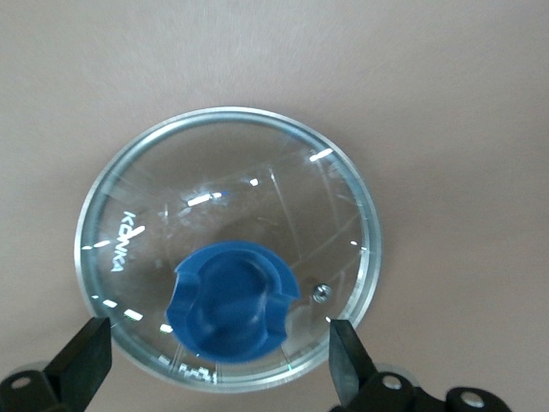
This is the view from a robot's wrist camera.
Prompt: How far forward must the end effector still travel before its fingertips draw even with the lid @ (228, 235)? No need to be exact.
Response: 0.05 m

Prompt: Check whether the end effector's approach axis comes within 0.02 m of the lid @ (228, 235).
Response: no

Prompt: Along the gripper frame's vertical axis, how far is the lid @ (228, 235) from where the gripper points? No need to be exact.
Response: up by 0.03 m

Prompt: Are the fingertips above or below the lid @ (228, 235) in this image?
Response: below

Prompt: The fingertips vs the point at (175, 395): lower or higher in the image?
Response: higher

